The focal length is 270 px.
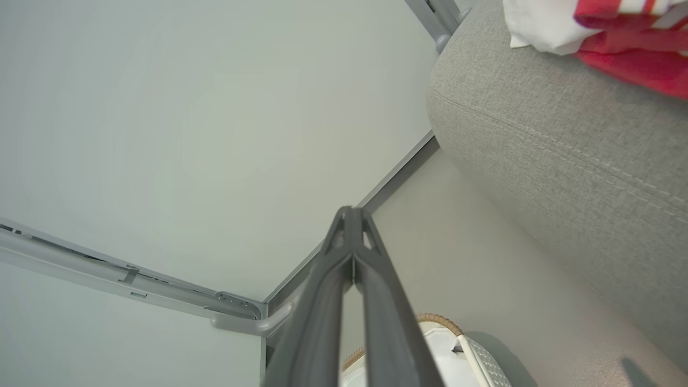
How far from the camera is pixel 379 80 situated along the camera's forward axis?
59.6 centimetres

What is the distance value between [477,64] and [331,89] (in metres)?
0.373

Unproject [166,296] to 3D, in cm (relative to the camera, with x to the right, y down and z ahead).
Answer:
(-49.2, 28.7, 72.1)

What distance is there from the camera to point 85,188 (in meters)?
0.586

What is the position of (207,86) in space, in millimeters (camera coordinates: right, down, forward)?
(-279, -220, 535)

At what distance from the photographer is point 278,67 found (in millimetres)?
544

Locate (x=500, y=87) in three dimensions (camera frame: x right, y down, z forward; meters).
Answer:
(0.142, -0.097, 0.235)

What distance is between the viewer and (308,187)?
2.334ft

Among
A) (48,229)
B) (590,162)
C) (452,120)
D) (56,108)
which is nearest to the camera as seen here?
(590,162)

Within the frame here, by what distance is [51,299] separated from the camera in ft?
1.728

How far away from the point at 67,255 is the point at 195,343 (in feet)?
1.273

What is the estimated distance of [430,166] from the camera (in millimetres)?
737

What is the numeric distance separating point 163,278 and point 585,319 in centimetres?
97.0

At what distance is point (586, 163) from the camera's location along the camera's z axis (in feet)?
0.549

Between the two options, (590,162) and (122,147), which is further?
(122,147)

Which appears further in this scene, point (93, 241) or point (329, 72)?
point (93, 241)

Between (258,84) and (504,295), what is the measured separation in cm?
62.2

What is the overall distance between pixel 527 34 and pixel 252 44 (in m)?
0.480

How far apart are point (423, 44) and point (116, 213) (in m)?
0.830

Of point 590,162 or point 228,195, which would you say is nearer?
point 590,162

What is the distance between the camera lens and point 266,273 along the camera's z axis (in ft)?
2.800

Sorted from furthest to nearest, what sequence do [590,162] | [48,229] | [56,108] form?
[48,229] → [56,108] → [590,162]

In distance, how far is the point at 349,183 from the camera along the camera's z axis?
28.79 inches
